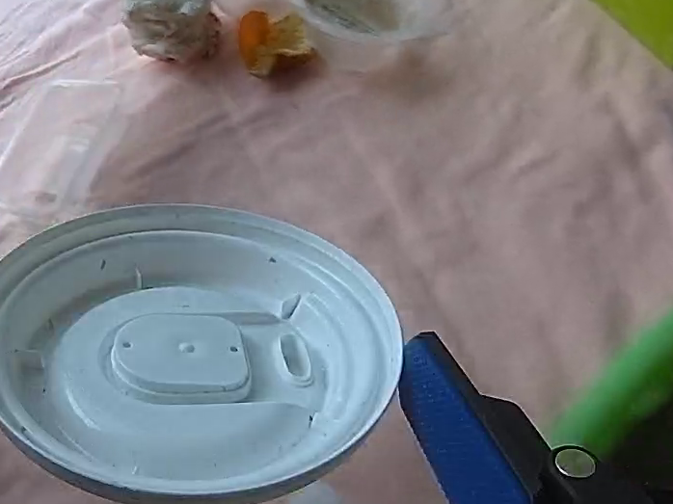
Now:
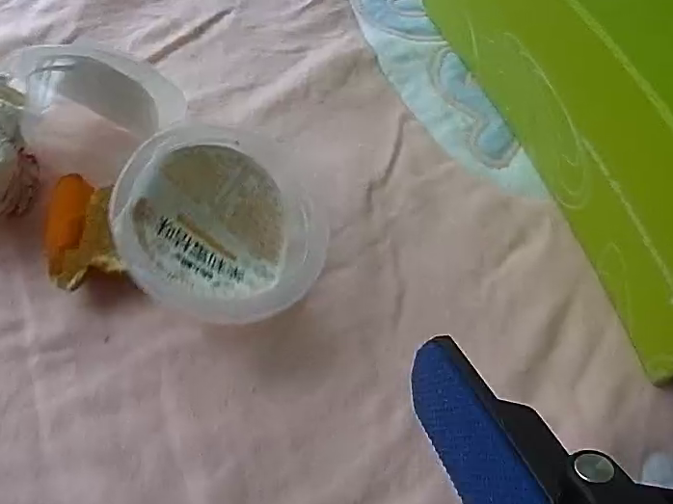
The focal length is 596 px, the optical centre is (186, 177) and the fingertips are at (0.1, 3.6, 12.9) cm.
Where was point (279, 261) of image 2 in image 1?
[401, 29]
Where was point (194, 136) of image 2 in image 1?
out of view
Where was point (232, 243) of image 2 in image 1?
[369, 22]
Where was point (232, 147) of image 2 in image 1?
out of view
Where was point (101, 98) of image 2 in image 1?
out of view
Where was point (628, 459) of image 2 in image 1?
out of view
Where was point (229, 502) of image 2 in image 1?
[408, 179]
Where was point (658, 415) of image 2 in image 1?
out of view
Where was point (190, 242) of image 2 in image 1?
[345, 18]
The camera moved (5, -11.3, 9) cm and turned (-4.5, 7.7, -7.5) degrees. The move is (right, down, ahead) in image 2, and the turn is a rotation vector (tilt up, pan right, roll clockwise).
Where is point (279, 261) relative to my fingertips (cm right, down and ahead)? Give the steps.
Same point in image 1: (401, 29)
Lens distortion: significant, but it mostly cancels in the depth
Corrected for the turn = (401, 29) rotated by (4.5, -7.7, 7.5) degrees = (338, 9)
Disparity in y = 9 - 261 = -252 px
Pixels from centre = 9 - 177 = -168 px
Depth = (focal length * move down - pixels from centre * move ahead) / disparity = (596 * (-11.3) - (-168) * 9) / (-252) = (-6734.8 - (-1512)) / (-252) = -5222.8 / (-252) = 20.7 cm
Right of the camera = (x - centre x) * depth / focal length = (279 - 186) * 20.7 / 596 = 3.2 cm
Down from the camera = (y - centre y) * depth / focal length = (261 - 177) * 20.7 / 596 = 2.9 cm
From the fingertips = (right, down, depth) - fingertips = (3.2, 2.9, 20.7) - (0.1, 3.6, 12.9) = (3.1, -0.7, 7.8) cm
Between the fingers? no
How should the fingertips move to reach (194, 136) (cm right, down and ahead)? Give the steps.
Same point in image 1: out of view, so can't triangulate
Depth by eye ≈ 20.2 cm
Right of the camera = (x - centre x) * depth / focal length = (194 - 186) * 20.2 / 596 = 0.3 cm
Down from the camera = (y - centre y) * depth / focal length = (136 - 177) * 20.2 / 596 = -1.4 cm
From the fingertips = (right, down, depth) - fingertips = (0.3, -1.4, 20.2) - (0.1, 3.6, 12.9) = (0.2, -5.0, 7.3) cm
Between the fingers? no
